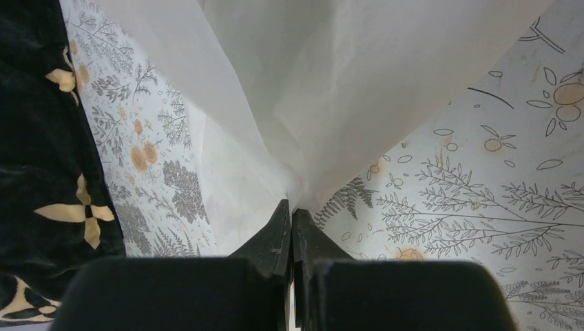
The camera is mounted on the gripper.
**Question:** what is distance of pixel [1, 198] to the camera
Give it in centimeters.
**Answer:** 44.4cm

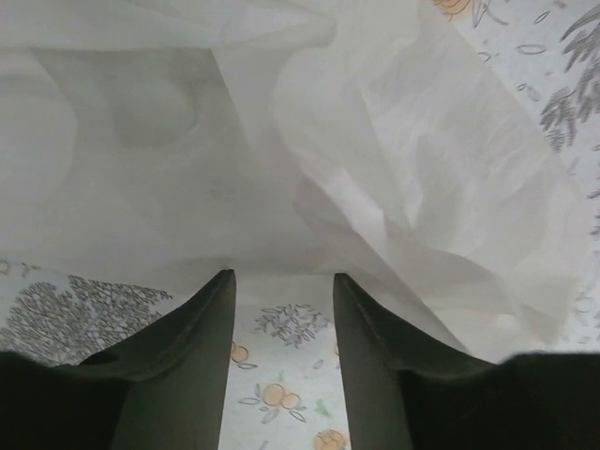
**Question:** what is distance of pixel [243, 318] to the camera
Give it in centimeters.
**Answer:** 19.5cm

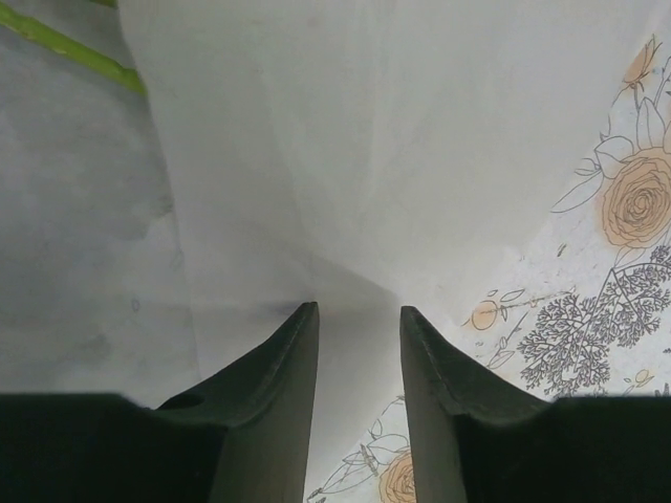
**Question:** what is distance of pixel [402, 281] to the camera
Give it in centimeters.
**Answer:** 15.7cm

